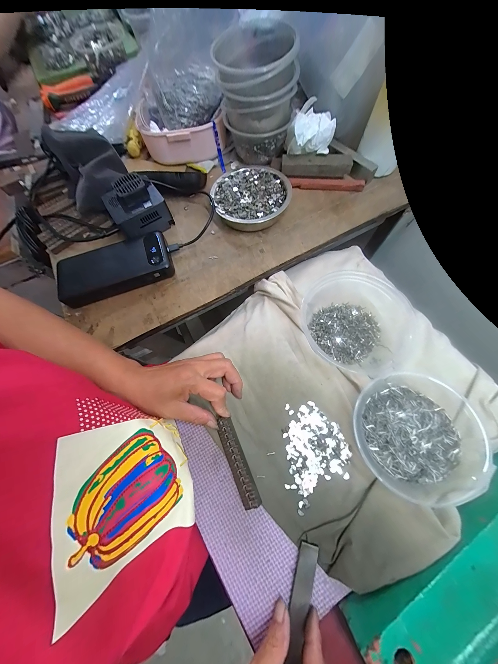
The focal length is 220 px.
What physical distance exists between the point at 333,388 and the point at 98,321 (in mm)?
332

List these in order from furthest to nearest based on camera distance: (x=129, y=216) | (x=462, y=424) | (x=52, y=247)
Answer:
(x=52, y=247) → (x=129, y=216) → (x=462, y=424)

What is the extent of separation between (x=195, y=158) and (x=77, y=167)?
0.617 ft

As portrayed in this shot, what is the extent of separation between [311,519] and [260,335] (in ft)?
0.711

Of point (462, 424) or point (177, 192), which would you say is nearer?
point (462, 424)

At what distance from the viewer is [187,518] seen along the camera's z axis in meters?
0.226

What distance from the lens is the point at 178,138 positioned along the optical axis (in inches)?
13.93

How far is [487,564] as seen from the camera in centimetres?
18.3

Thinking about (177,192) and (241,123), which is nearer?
(241,123)

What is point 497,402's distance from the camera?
0.887ft

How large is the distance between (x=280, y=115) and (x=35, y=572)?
52.1 cm

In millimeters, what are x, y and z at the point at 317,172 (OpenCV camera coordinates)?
(112, -258, 354)

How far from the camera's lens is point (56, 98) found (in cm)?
50.8

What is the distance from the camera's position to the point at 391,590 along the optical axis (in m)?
0.194

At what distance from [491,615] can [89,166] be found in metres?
0.657

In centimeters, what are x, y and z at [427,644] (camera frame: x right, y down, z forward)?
(13.8, 24.2, 16.9)

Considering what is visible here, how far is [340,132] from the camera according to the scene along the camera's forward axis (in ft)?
1.185

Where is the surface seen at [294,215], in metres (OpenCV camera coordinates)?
(0.073, -0.187, 0.351)

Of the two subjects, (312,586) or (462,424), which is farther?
(462,424)

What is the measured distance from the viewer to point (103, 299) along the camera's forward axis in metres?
0.315

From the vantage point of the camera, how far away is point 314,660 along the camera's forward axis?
0.588 feet

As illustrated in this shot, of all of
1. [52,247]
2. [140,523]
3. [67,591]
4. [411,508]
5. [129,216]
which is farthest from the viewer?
[52,247]

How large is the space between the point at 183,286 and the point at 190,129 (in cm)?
25.4
